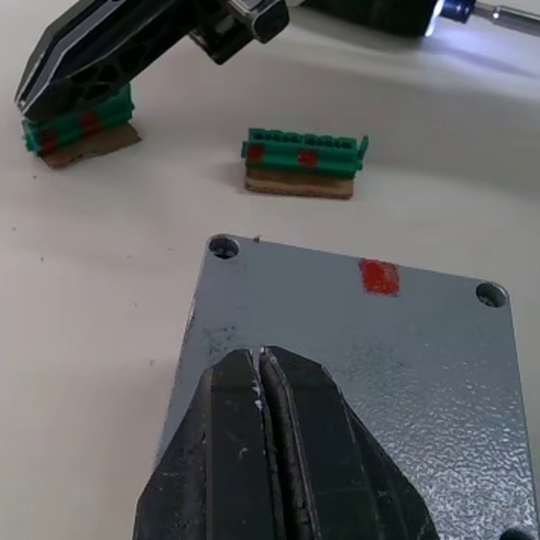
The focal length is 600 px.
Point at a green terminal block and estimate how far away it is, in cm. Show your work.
Pixel: (270, 147)
Edge pixels: (243, 148), (363, 158)
Apparent span = √((363 − 243)² + (158 − 148)²) = 120 px
Real span ≈ 4.6 cm
Depth = focal length × real span / apparent span = 600 × 4.6 / 120 = 23.0 cm
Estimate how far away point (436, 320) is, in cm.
13.7
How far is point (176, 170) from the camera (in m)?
0.23
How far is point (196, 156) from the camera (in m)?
0.23
